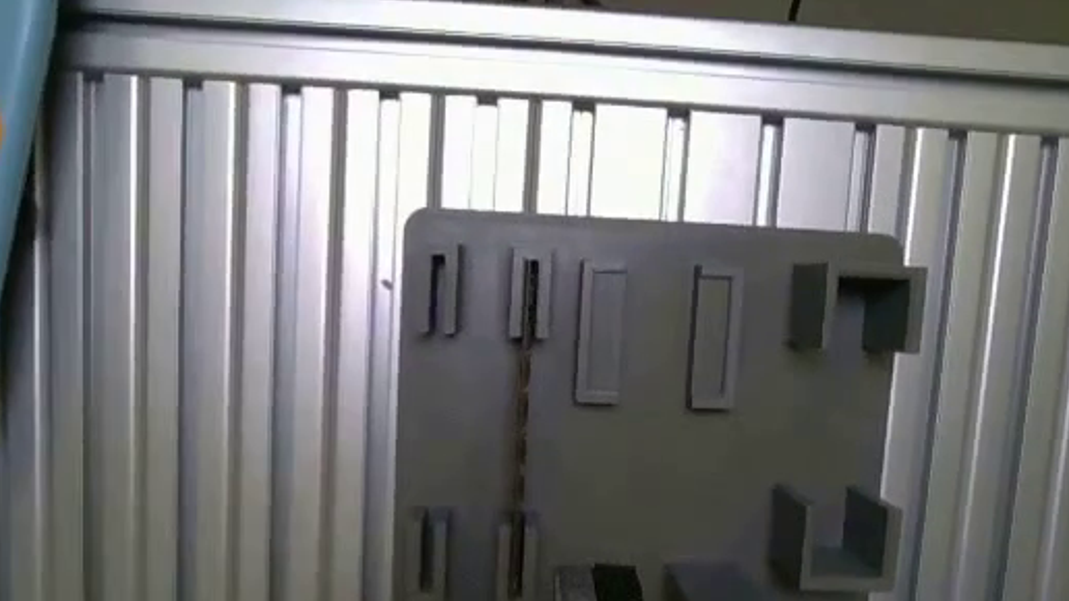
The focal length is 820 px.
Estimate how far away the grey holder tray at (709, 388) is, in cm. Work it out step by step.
Physical size ≈ 20.6 cm
Opposite edges: (398, 423), (883, 446)
Size in the image = √((883 - 398)² + (446 - 423)²) = 486 px
Depth = focal length × physical size / size in the image = 820 × 20.6 / 486 = 34.8 cm
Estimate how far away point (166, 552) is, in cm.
34.8
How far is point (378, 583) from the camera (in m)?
0.354
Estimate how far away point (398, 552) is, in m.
0.343
